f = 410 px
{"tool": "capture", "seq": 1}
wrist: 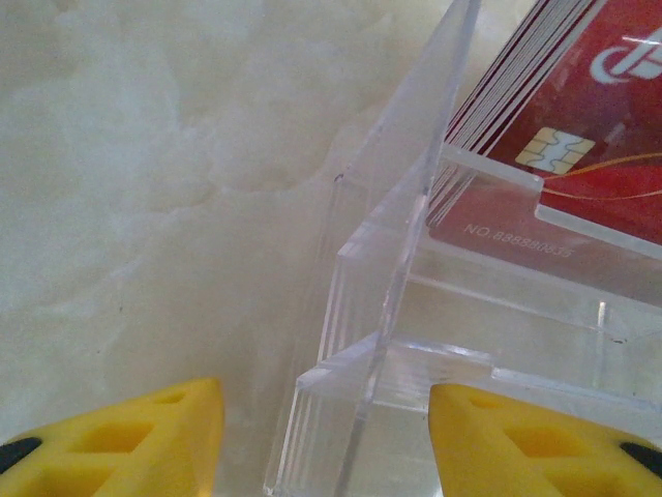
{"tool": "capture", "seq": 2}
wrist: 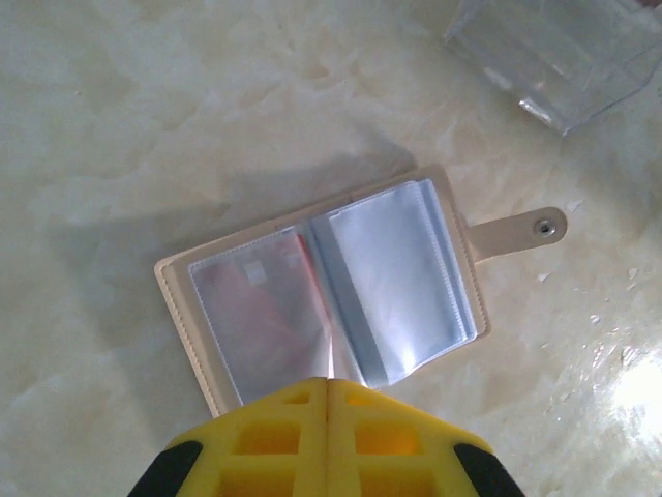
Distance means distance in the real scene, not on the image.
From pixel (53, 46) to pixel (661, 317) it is 403mm.
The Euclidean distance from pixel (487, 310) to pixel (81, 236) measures 218mm.
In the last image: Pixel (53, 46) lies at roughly 172mm from the camera.
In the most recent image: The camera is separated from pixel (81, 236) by 175mm.
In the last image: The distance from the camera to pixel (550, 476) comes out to 259mm.
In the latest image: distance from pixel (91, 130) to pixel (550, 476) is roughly 328mm
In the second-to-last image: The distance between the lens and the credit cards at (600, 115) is 71mm.
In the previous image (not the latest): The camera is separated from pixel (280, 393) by 114mm.
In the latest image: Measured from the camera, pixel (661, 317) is 292mm away.
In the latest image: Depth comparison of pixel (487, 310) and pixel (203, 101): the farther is pixel (487, 310).
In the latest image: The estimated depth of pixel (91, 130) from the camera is 176mm.
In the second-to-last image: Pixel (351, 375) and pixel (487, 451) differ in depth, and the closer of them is pixel (487, 451).
